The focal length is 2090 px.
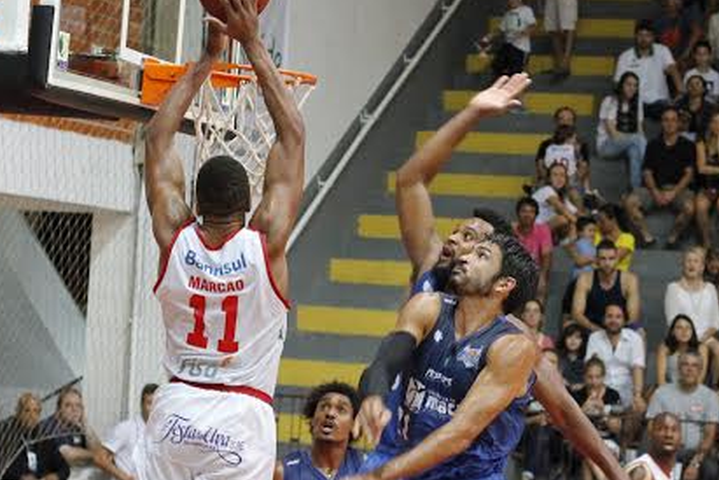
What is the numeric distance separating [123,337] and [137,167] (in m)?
1.38

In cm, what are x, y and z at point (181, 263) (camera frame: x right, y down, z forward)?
(-62, 8, 733)

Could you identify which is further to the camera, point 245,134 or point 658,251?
point 658,251

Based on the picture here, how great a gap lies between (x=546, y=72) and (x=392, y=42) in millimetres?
1912

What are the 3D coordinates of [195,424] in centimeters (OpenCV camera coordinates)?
(-58, 65, 739)

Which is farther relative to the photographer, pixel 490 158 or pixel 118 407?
pixel 490 158

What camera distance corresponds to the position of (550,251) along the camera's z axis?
733 inches

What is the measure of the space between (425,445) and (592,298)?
11.2 metres

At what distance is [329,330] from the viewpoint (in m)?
19.3

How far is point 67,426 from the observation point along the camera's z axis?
16357 millimetres

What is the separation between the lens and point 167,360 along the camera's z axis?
25.2ft

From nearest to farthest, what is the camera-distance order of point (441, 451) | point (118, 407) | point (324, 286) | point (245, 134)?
point (441, 451) → point (245, 134) → point (118, 407) → point (324, 286)

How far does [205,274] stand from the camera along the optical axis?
731 centimetres

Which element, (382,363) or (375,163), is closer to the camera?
(382,363)

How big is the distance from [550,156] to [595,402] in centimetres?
387

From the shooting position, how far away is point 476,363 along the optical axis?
7224 mm

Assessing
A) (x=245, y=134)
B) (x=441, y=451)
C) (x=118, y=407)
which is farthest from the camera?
(x=118, y=407)

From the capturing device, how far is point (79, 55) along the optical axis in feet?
28.3

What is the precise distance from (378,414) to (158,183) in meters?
1.48

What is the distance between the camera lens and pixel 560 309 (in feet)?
60.6

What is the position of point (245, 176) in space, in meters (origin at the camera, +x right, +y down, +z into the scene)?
(-0.40, -0.23, 7.46)

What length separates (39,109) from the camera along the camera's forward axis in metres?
8.21

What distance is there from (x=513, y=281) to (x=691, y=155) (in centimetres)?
1248
